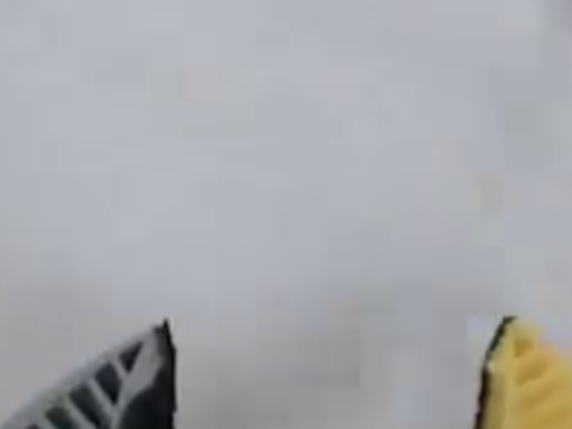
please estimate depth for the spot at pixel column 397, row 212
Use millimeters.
It's 142 millimeters away.

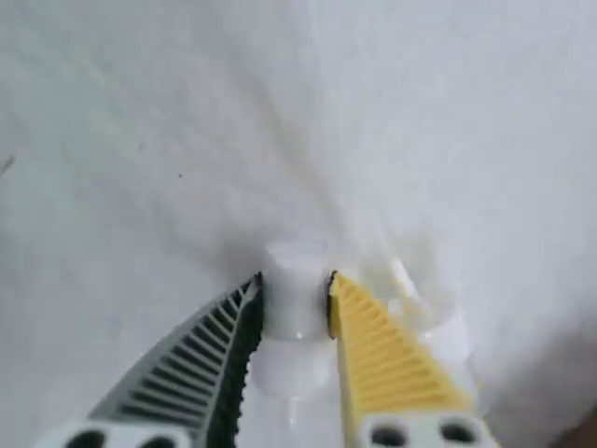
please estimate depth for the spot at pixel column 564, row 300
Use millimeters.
It's 137 millimeters away.

